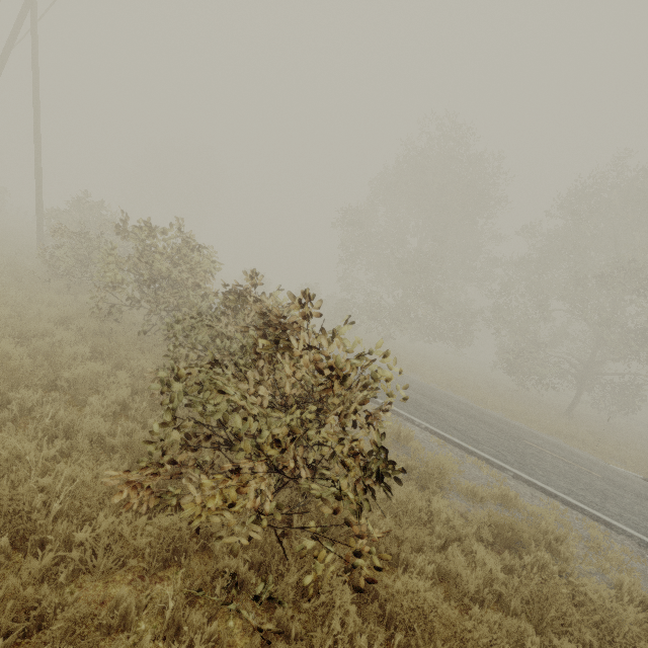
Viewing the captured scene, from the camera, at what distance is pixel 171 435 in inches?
123

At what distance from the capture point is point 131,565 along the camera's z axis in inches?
117

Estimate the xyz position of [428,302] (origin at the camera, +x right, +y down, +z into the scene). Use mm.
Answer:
(7560, -1571, 23375)

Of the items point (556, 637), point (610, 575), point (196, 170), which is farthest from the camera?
point (196, 170)

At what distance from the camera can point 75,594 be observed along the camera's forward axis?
2.63 meters

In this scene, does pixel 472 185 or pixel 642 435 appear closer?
pixel 472 185

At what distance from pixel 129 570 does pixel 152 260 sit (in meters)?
6.25

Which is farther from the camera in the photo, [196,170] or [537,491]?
[196,170]

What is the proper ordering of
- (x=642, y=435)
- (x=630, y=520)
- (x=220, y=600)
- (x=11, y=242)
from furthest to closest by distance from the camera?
1. (x=642, y=435)
2. (x=11, y=242)
3. (x=630, y=520)
4. (x=220, y=600)

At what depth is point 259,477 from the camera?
2967mm

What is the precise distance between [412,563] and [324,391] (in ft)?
10.2

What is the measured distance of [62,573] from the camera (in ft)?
9.57

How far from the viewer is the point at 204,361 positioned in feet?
11.6

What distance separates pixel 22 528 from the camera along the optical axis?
2.98 metres

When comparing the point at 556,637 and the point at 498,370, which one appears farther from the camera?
the point at 498,370

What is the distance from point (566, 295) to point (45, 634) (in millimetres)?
25509

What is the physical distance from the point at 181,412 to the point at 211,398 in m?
2.84

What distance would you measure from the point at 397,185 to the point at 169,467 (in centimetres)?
2872

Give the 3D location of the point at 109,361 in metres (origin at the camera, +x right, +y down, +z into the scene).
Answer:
(-4.48, 0.79, 6.77)

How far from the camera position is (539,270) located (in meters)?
24.1

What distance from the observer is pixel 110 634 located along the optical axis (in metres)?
2.62

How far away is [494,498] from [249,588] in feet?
18.9
